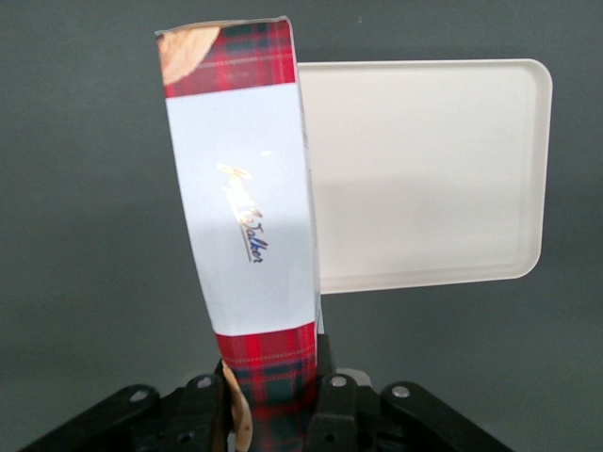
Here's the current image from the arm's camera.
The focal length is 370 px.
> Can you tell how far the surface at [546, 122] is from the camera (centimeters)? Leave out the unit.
42
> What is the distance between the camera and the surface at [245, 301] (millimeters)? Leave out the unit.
110
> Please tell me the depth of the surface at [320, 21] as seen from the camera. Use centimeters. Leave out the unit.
39
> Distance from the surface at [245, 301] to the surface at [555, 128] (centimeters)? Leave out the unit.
47
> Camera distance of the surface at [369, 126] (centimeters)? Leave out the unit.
42
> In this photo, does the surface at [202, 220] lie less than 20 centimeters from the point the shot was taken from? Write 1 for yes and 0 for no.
1
